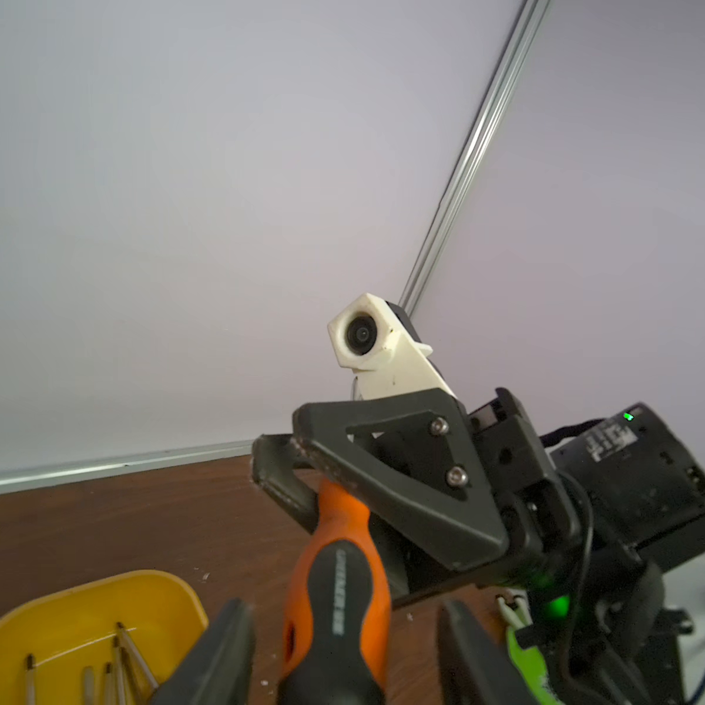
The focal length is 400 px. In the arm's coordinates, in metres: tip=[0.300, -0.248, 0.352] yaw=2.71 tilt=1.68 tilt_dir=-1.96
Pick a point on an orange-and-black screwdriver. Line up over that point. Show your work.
Orange-and-black screwdriver: at (337, 586)
Going straight down, the gripper lands at: (339, 604)
Offset right in the image: about -0.005 m
Offset up in the image: about -0.007 m (measured parallel to the ground, though from here the point appears above the landing spot)
Image right, in the arm's axes = (cos(yaw), sin(yaw)) = (cos(2.71), sin(2.71)) = (-0.908, 0.418)
Image up, in the arm's axes = (-sin(yaw), cos(yaw)) = (-0.418, -0.908)
Move = offset right * image right + offset up * image up = -0.005 * (-0.908, 0.418) + (-0.007) * (-0.418, -0.908) = (0.007, 0.004) m
Goal = tip + move = (0.300, -0.248) + (0.007, 0.004) = (0.307, -0.244) m
Distance to move = sqrt(0.007^2 + 0.004^2) = 0.008 m
Lined up before moving (within 0.02 m)? 0.008 < 0.02, so yes
